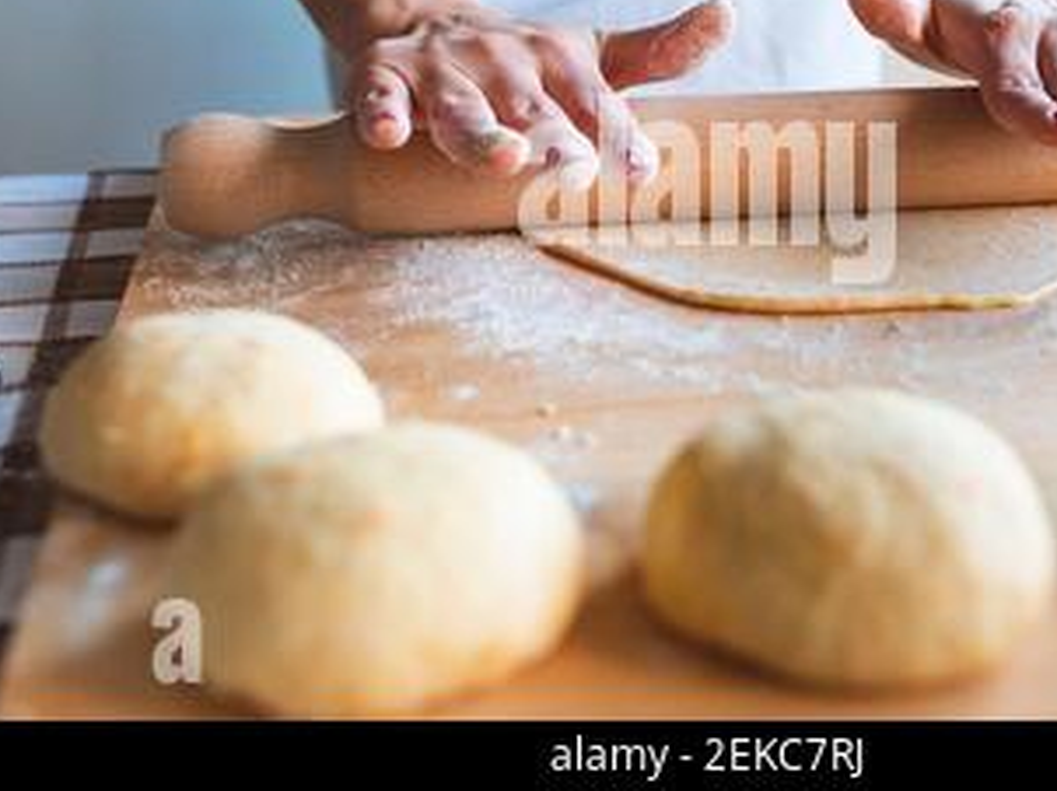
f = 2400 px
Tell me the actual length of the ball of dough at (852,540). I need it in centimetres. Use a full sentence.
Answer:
The actual length of the ball of dough at (852,540) is close to 10.7 cm.
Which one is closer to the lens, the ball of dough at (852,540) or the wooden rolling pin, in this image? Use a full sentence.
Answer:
Of the ball of dough at (852,540) and the wooden rolling pin, the one in front from the camera's view is the ball of dough.
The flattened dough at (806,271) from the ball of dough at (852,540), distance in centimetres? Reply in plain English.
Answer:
Straight-line distance, the flattened dough at (806,271) to the ball of dough at (852,540): 24.9 cm.
